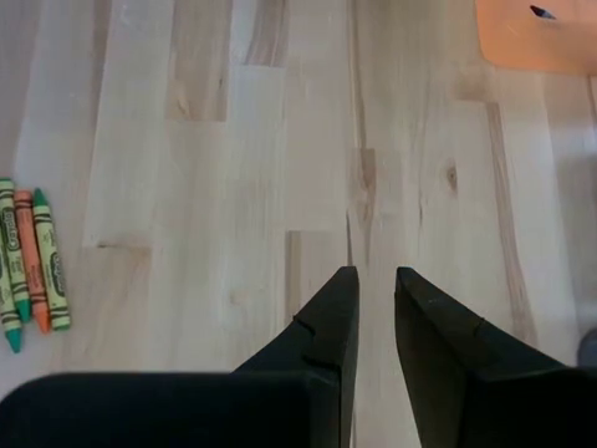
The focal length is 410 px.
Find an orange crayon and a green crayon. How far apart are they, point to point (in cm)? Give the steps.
Orange crayon: pixel (23, 198), depth ~ 25.5 cm
Green crayon: pixel (4, 182), depth ~ 25.4 cm
Gap in the image plane ~ 1.5 cm
Depth gap = 25.5 - 25.4 = 0.1 cm
Total distance = sqrt(gap in the image plane**2 + depth gap**2) = sqrt(1.5**2 + 0.1**2) = 1.5 cm
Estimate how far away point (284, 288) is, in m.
0.27
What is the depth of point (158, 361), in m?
0.25
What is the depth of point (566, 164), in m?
0.34
